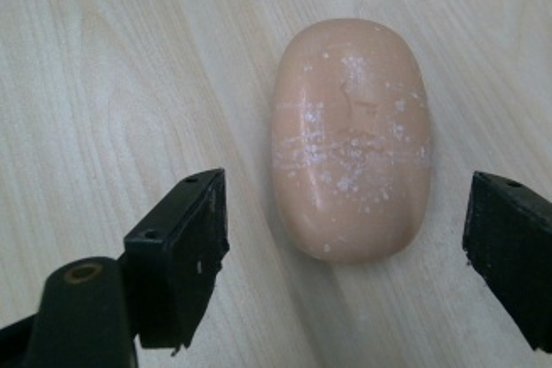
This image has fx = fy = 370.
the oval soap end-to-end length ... 3.6 inches.
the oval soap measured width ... 2.2 inches.
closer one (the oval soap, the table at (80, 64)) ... The oval soap.
